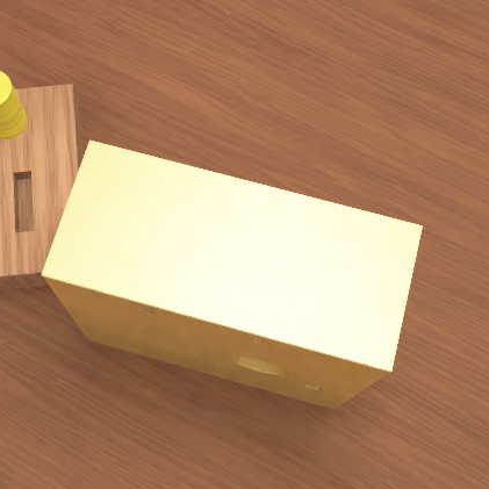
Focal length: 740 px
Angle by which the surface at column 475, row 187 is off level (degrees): 0
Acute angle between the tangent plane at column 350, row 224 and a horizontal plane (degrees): 0
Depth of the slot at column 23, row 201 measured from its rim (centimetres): 1.1
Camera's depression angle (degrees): 71
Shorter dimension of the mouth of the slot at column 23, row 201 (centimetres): 1.1
